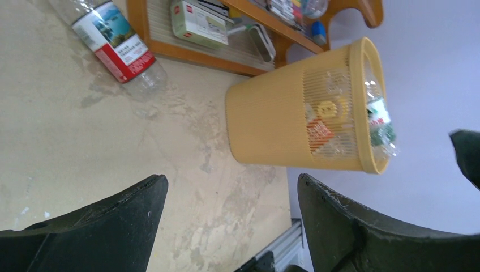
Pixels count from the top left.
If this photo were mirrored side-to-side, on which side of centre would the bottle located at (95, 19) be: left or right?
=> Right.
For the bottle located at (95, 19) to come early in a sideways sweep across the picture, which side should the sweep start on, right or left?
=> Left.
